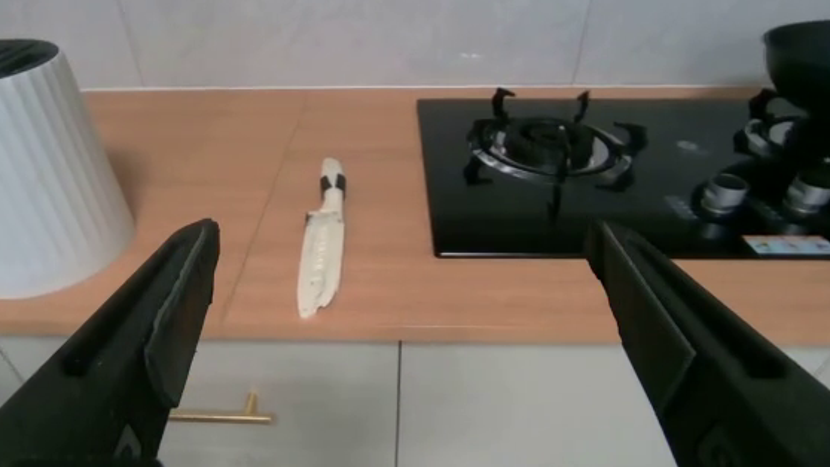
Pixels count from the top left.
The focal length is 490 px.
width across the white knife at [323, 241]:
4cm
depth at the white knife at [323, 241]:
48cm
